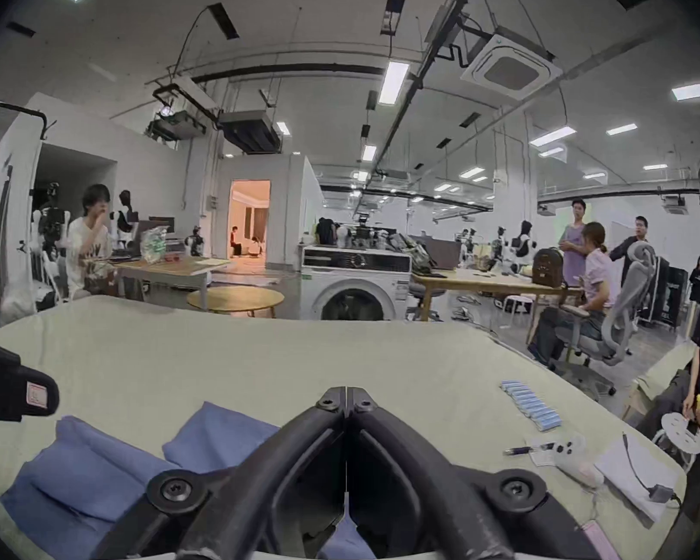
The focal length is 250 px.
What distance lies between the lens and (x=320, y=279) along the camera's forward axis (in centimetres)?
127.3

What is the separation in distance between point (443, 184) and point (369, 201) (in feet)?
9.384

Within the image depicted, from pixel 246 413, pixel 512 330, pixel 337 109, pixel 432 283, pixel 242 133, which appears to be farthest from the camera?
pixel 337 109

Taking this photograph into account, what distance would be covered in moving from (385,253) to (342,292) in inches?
12.21

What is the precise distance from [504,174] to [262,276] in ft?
21.330

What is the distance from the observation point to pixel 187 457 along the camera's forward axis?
0.806 feet

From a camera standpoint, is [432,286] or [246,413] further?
[432,286]

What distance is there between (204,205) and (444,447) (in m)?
6.468

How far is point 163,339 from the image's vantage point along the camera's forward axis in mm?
611

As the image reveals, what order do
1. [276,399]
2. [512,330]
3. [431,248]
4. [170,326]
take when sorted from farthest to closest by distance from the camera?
[512,330]
[431,248]
[170,326]
[276,399]

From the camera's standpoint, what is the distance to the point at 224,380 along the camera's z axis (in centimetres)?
47.7

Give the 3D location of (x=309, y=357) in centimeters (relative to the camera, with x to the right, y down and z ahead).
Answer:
(-11.2, 21.4, 64.6)

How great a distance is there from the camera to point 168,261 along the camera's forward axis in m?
1.140

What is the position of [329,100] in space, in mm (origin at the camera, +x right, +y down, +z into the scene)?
(-580, -5312, 5991)

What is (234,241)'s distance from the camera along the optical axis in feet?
21.226

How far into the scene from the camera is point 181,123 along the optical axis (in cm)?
374.8

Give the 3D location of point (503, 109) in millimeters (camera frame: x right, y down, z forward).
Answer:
(4198, -4640, 4756)

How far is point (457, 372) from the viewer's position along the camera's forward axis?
596 mm

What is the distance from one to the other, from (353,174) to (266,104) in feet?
12.113

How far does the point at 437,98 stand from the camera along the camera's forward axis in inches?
206.77

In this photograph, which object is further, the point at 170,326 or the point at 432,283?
the point at 432,283

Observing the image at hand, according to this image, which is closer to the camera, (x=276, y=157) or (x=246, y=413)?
(x=246, y=413)

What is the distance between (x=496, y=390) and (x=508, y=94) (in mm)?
3938
